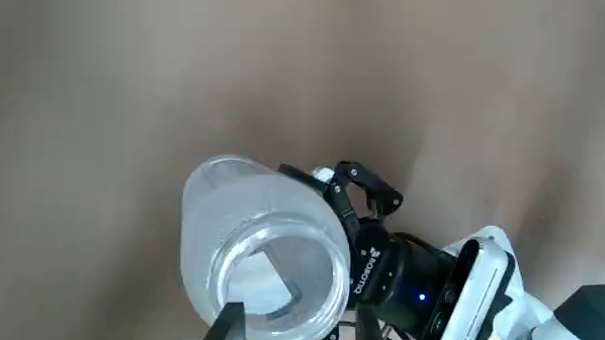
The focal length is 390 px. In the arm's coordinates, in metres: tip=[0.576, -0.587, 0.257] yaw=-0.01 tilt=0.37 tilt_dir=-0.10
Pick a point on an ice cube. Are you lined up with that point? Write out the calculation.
Ice cube: pixel (262, 283)
Where the gripper would land: (281, 291)
Gap right in the image: about -0.008 m
Gap up in the image: about 0.004 m
Image right, in the arm's axes = (cos(yaw), sin(yaw)) = (cos(-0.01), sin(-0.01)) = (1.000, -0.010)
Image up, in the arm's axes = (-sin(yaw), cos(yaw)) = (0.010, 1.000)
Move = gap right * image right + gap up * image up = -0.008 * (1.000, -0.010) + 0.004 * (0.010, 1.000) = (-0.008, 0.004) m
Target = tip + move = (0.576, -0.587) + (-0.008, 0.004) = (0.568, -0.583) m
Distance to move = sqrt((-0.008)^2 + 0.004^2) = 0.009 m
Lined up (within 0.02 m)? 0.009 < 0.02, so yes
